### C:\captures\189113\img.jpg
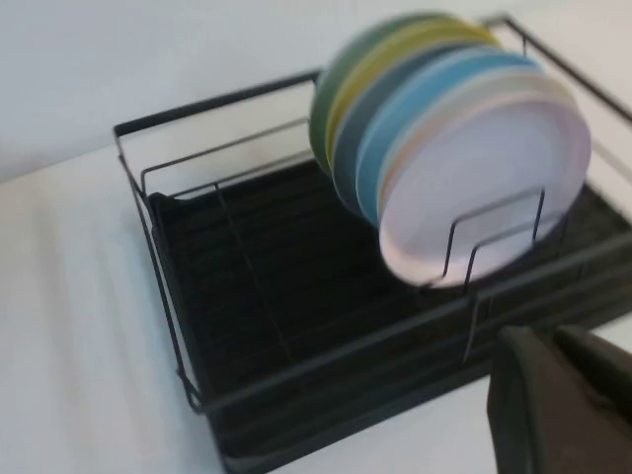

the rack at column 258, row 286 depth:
54.5 cm.
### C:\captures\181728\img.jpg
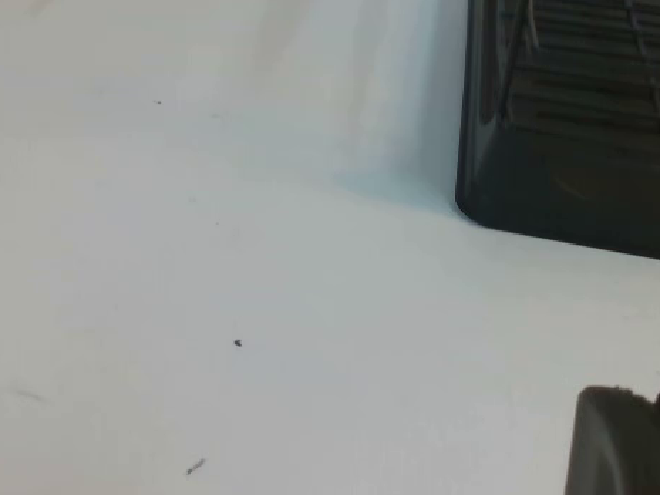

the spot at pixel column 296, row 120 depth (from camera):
40.4 cm.
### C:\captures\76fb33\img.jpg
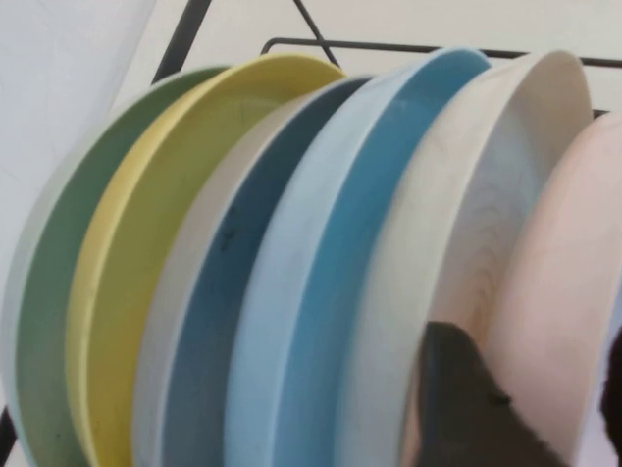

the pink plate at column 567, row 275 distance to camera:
10.3 cm.
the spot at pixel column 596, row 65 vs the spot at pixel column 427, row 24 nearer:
The spot at pixel column 596, row 65.
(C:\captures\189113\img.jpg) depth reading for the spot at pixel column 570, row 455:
6.5 cm.
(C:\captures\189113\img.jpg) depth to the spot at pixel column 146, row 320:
55.5 cm.
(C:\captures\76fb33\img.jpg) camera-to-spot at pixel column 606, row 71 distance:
31.0 cm.
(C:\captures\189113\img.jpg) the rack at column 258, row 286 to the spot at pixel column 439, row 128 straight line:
22.9 cm.
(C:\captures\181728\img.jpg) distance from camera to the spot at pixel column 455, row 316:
30.6 cm.
